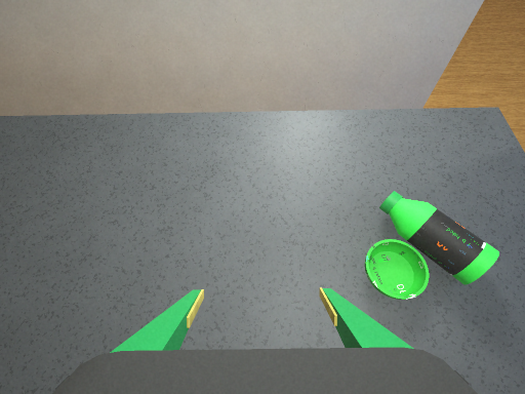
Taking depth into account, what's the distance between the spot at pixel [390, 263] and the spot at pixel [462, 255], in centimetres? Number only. 7.6
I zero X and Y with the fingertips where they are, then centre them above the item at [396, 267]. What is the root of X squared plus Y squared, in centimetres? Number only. 16.3
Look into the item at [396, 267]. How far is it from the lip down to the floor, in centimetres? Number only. 1.8
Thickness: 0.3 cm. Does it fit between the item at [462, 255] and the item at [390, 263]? yes
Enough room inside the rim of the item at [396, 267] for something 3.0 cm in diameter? yes
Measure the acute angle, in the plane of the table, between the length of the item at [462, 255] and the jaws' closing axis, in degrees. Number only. 48
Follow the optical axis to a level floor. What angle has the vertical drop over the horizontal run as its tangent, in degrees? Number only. 59
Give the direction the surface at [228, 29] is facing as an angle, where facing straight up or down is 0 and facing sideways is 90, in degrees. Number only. 90
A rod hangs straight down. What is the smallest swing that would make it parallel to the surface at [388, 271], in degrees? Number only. 90
